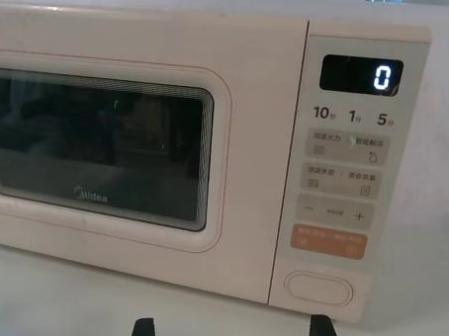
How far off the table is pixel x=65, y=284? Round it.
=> About 0 centimetres
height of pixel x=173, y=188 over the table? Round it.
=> About 11 centimetres
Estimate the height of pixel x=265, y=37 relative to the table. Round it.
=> About 24 centimetres
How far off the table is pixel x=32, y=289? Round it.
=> About 0 centimetres
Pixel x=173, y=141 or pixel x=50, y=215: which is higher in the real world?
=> Pixel x=173, y=141
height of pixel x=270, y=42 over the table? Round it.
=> About 23 centimetres
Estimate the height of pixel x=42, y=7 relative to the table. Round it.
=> About 25 centimetres
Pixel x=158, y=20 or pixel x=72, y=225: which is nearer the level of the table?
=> Pixel x=72, y=225
